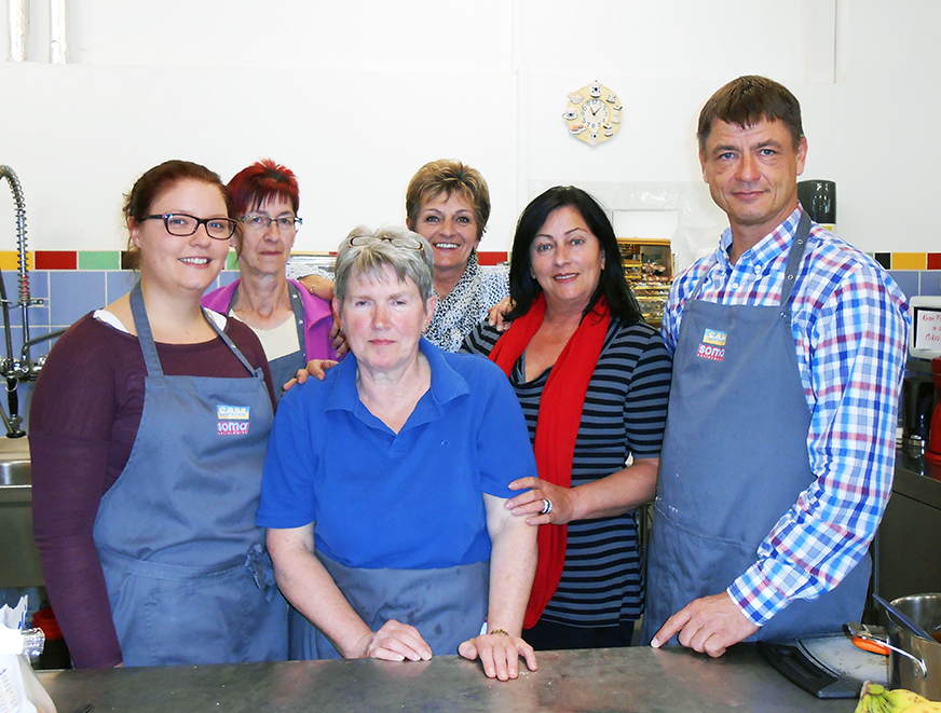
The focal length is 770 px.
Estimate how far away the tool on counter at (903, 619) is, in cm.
97.9
